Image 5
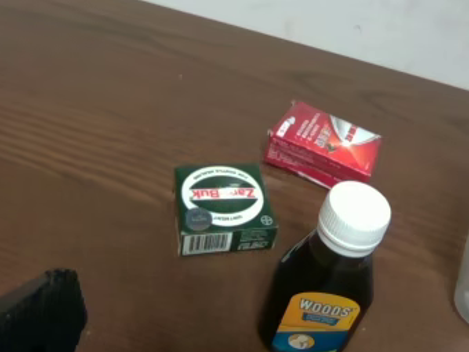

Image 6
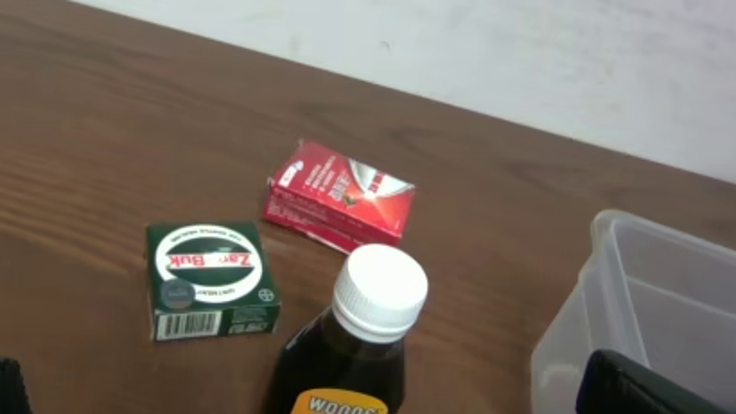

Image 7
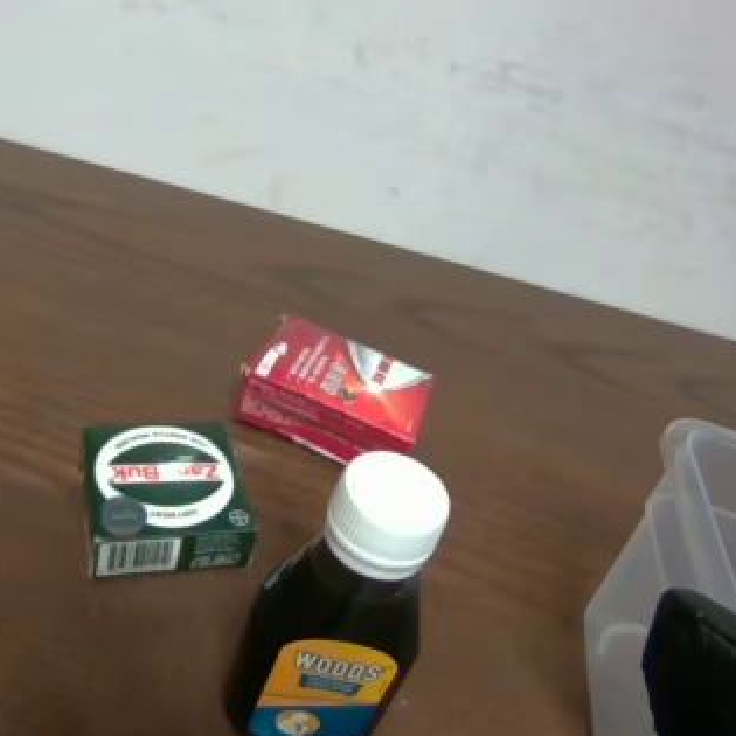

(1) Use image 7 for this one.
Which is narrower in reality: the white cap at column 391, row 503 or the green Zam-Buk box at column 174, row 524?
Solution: The white cap.
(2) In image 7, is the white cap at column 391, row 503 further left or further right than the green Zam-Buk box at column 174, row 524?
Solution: Right.
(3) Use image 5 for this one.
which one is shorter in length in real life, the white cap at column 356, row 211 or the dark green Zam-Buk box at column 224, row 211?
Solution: The white cap.
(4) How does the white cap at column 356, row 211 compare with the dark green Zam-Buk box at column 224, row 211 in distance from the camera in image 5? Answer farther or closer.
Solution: Closer.
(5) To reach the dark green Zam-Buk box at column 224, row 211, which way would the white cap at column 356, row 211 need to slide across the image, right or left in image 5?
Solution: Left.
